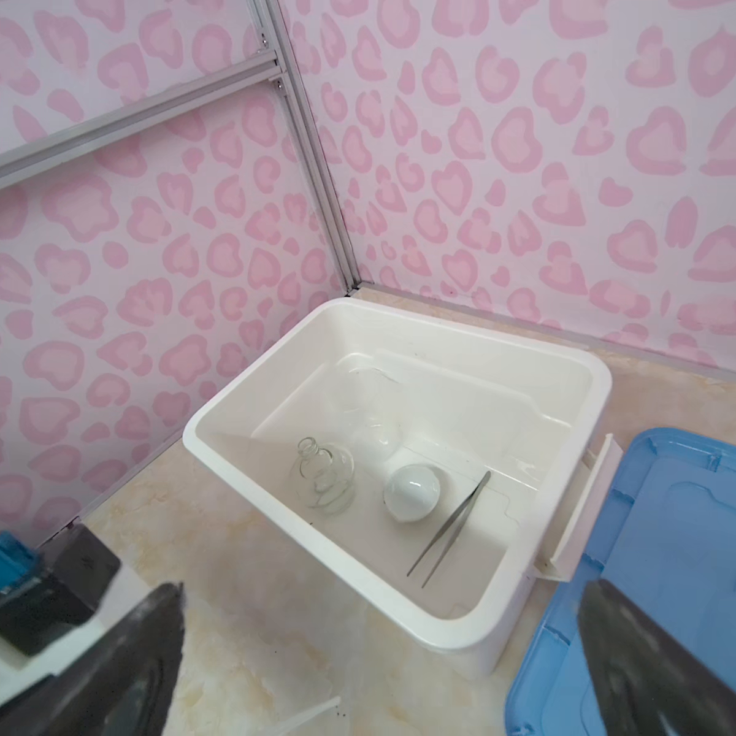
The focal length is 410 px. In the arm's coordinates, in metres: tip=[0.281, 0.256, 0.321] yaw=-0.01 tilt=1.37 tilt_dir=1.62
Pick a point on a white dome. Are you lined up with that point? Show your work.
White dome: pixel (411, 492)
Where the gripper would land if lowered vertically: below the picture
Error right in the picture ≈ -0.039 m
Error up in the picture ≈ 0.238 m
Picture right, in the arm's axes = (cos(yaw), sin(yaw)) = (cos(-0.01), sin(-0.01)) = (1.000, -0.010)
Picture up, in the arm's axes = (-sin(yaw), cos(yaw)) = (0.010, 1.000)
Move = error right × picture right + error up × picture up = -0.039 × (1.000, -0.010) + 0.238 × (0.010, 1.000) = (-0.037, 0.238) m
New position = tip + move = (0.281, 0.256) + (-0.037, 0.238) = (0.244, 0.494) m
Distance to move = √((-0.037)² + 0.238²) = 0.241 m
Lined up (within 0.02 m)? 0.241 ≥ 0.02, so no
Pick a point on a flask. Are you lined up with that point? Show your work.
Flask: pixel (322, 474)
Where the gripper would land if lowered vertically: below the picture
Error right in the picture ≈ -0.133 m
Error up in the picture ≈ 0.254 m
Picture right, in the arm's axes = (cos(yaw), sin(yaw)) = (cos(-0.01), sin(-0.01)) = (1.000, -0.010)
Picture up, in the arm's axes = (-sin(yaw), cos(yaw)) = (0.010, 1.000)
Move = error right × picture right + error up × picture up = -0.133 × (1.000, -0.010) + 0.254 × (0.010, 1.000) = (-0.130, 0.255) m
New position = tip + move = (0.281, 0.256) + (-0.130, 0.255) = (0.151, 0.511) m
Distance to move = √((-0.130)² + 0.255²) = 0.286 m
Lined up (within 0.02 m)? 0.286 ≥ 0.02, so no
